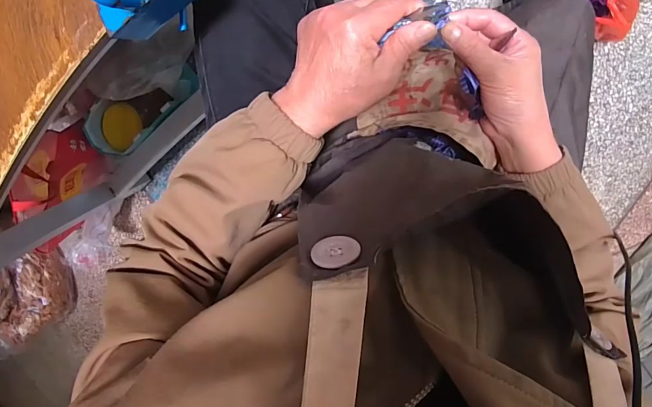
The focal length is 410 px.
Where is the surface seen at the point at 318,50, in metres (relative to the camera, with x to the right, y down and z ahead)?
(-0.008, -0.110, 0.279)

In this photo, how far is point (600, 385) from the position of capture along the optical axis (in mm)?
152

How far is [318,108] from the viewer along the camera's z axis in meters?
0.291

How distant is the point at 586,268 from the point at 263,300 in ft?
0.920

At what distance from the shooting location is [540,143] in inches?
10.96

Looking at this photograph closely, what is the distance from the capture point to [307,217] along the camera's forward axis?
23.5 centimetres

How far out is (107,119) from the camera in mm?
831

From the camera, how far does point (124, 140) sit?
83.5cm

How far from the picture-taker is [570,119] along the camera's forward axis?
397 millimetres

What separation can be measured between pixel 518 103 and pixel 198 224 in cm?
25.9

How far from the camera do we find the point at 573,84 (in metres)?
0.393

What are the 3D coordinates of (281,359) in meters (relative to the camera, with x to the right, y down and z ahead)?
(-0.021, 0.069, 0.170)

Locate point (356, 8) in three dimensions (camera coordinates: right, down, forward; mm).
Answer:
(18, -140, 266)

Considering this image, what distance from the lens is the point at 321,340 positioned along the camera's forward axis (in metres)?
0.170
